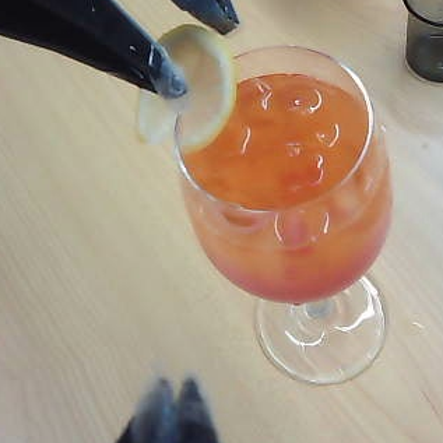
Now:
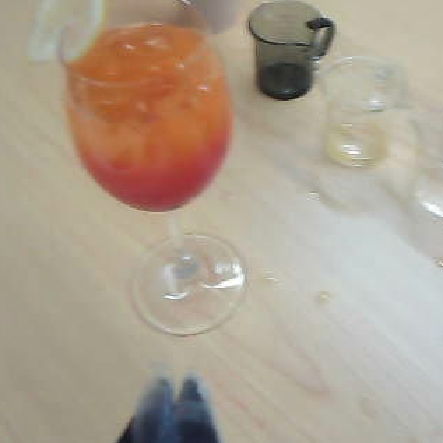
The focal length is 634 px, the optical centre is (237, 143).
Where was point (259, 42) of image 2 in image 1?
[415, 18]
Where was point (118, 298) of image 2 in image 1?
[240, 326]
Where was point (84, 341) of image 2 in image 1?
[204, 374]
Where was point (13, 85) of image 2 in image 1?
hidden
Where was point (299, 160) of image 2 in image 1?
out of view
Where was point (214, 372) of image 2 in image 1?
[346, 435]
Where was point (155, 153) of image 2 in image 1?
[299, 279]
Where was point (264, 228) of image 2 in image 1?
[410, 256]
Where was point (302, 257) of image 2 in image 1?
out of view
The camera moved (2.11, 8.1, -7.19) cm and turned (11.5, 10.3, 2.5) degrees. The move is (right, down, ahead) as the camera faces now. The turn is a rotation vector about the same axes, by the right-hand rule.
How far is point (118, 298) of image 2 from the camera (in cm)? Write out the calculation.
In image 1: (240, 326)
Lens distortion: small
Corrected for the turn = (240, 326) rotated by (-11.5, -10.3, -2.5) degrees = (132, 481)
Disparity in y = 481 - 298 = 183 px
Pixels from centre = 481 - 143 = 338 px
Depth = (focal length × move down - pixels from centre × move ahead) / disparity = (634 × 8.1 - 338 × (-7.19)) / 183 = (5135.4 - (-2430.22)) / 183 = 7565.62 / 183 = 41.3 cm
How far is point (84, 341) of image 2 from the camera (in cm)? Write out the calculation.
In image 1: (204, 374)
Lens distortion: small
Corrected for the turn = (204, 374) rotated by (-11.5, -10.3, -2.5) degrees = (92, 545)
Disparity in y = 545 - 341 = 204 px
Pixels from centre = 545 - 143 = 402 px
Depth = (focal length × move down - pixels from centre × move ahead) / disparity = (634 × 8.1 - 402 × (-7.19)) / 204 = (5135.4 - (-2890.38)) / 204 = 8025.78 / 204 = 39.3 cm
